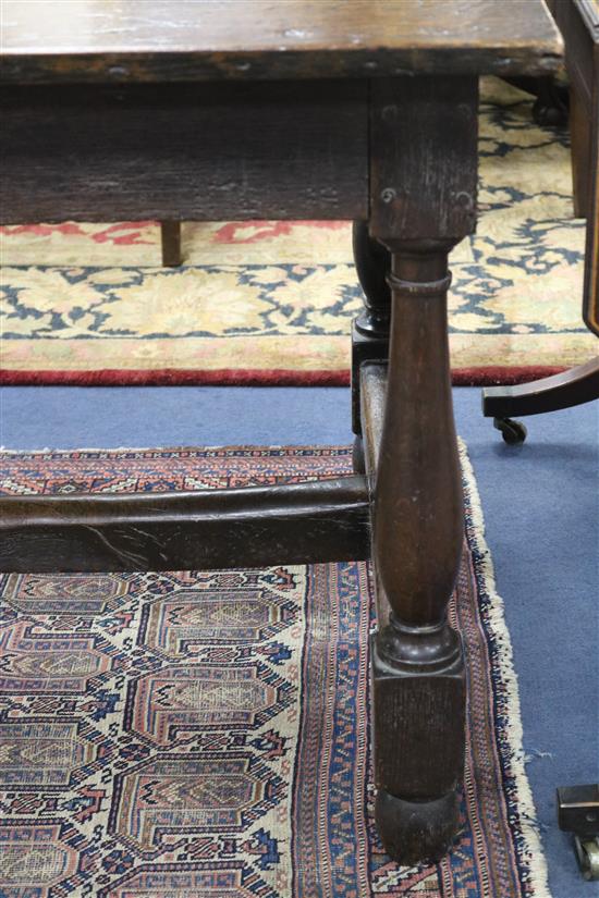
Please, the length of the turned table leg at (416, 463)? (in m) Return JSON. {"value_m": 0.70}
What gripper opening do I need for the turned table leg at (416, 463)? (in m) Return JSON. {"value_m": 0.08}
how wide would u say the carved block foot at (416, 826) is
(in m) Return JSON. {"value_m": 0.08}
